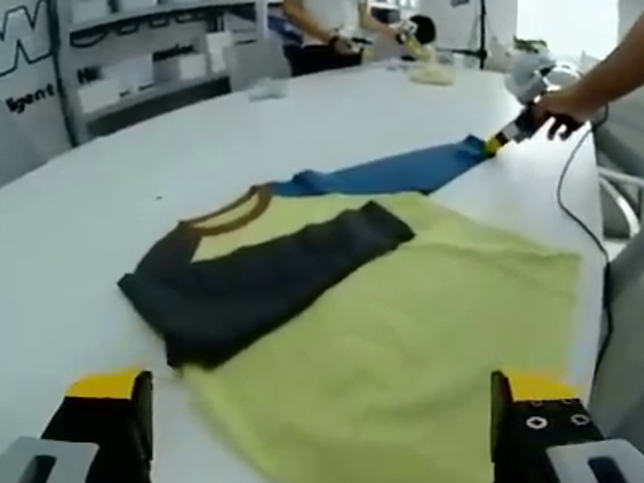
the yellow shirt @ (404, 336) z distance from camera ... 27 cm
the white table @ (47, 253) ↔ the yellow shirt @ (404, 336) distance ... 48 cm
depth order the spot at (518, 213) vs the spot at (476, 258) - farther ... the spot at (518, 213)
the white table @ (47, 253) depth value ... 38 cm
